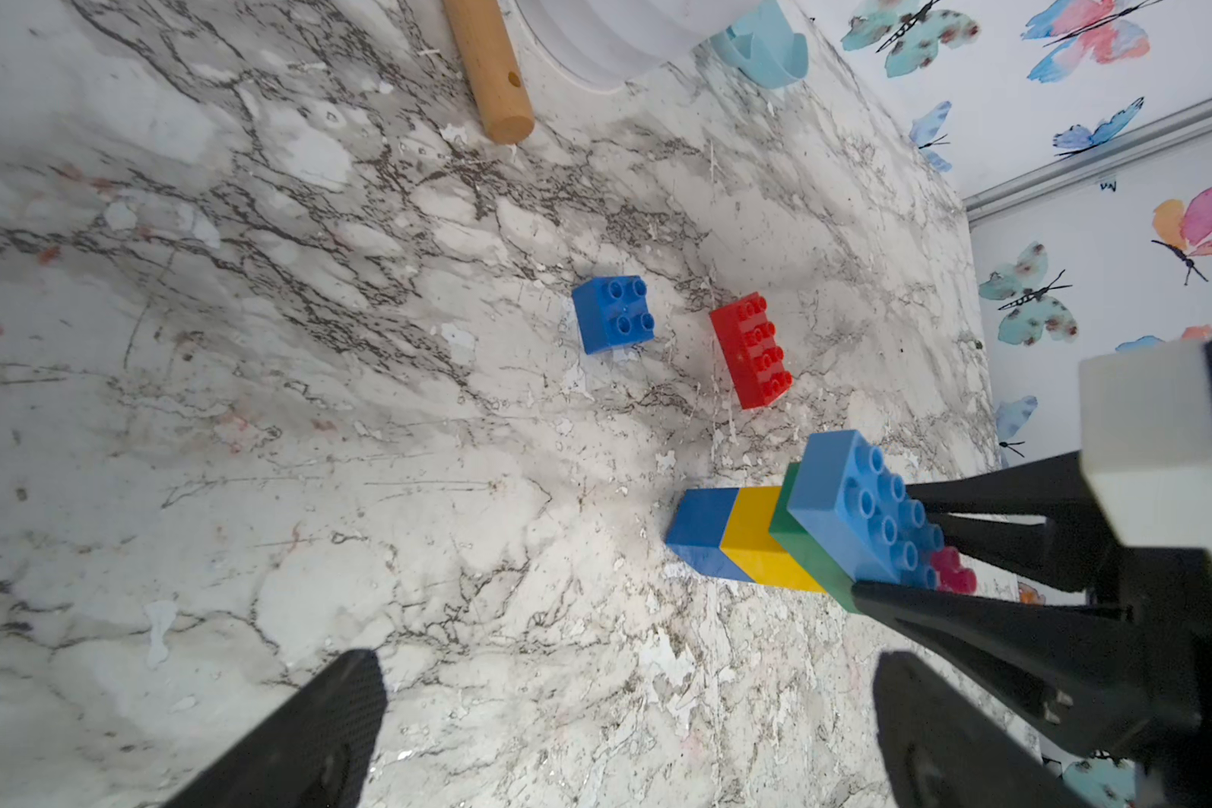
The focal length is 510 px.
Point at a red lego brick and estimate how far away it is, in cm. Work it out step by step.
Position in the image: (741, 323)
Opposite edges: (735, 302), (771, 403)
Span in pixels = √((771 − 735)² + (403 − 302)²) = 107 px
True span ≈ 6.2 cm
Distance = focal length × true span ÷ span in pixels = 510 × 6.2 ÷ 107 = 29.6 cm
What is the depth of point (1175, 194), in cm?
65.7
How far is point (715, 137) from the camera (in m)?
0.365
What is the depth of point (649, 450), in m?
0.273
